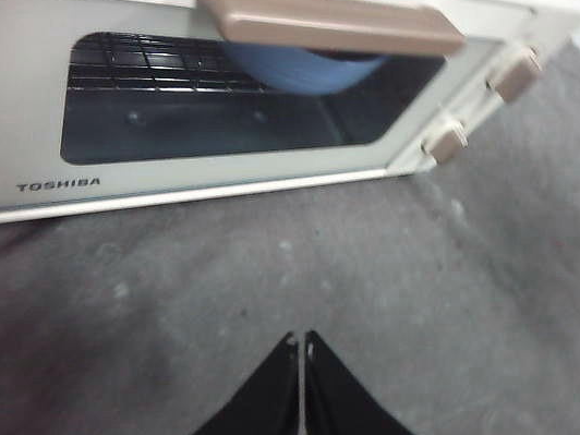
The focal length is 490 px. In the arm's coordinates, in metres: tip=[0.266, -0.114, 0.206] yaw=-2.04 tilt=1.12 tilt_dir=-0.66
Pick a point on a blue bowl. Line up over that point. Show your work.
Blue bowl: pixel (295, 70)
Going straight down, the gripper lands: below the image
Offset right in the image ≈ 0.011 m
Offset up in the image ≈ 0.197 m
Image right, in the arm's axes = (cos(yaw), sin(yaw)) = (cos(-2.04), sin(-2.04)) = (-0.452, -0.892)
Image up, in the arm's axes = (-sin(yaw), cos(yaw)) = (0.892, -0.452)
Move = offset right × image right + offset up × image up = 0.011 × (-0.452, -0.892) + 0.197 × (0.892, -0.452) = (0.171, -0.099) m
Target = tip + move = (0.266, -0.114) + (0.171, -0.099) = (0.437, -0.213) m
Length of the move = √(0.171² + (-0.099)²) = 0.198 m
Lined up already (within 0.02 m)? 0.198 ≥ 0.02, so no
